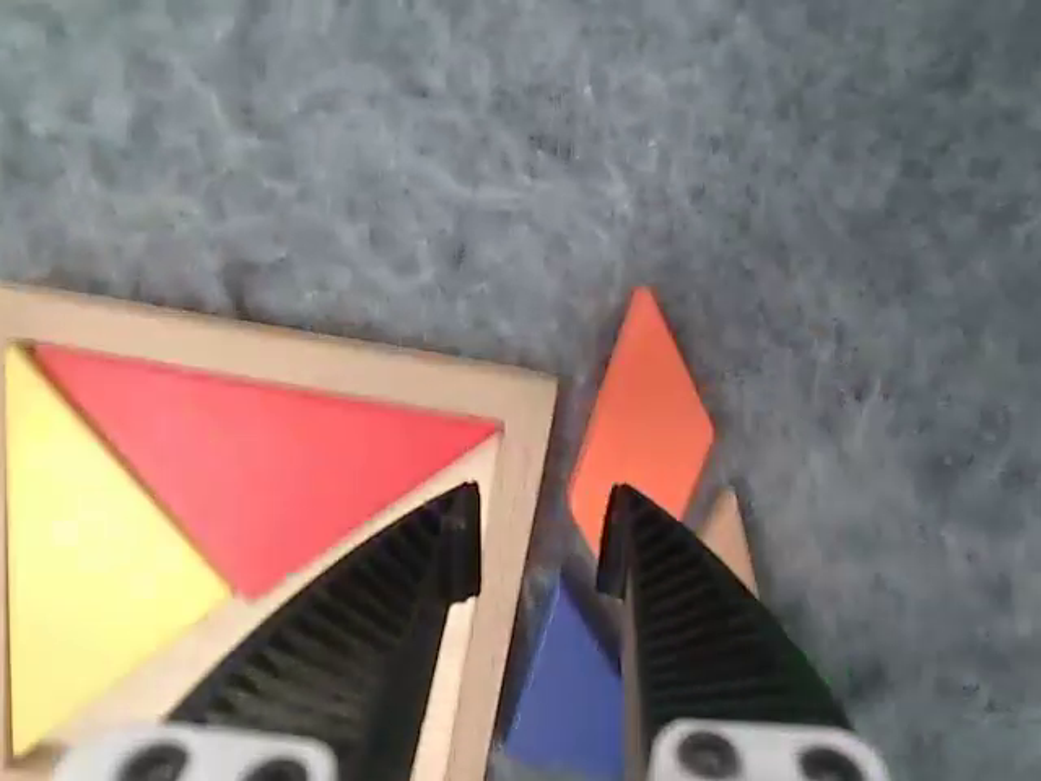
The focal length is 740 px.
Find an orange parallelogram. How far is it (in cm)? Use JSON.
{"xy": [646, 407], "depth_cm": 16.2}
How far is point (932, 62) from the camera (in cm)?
15.0
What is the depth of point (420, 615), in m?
0.097
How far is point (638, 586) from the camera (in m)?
0.102
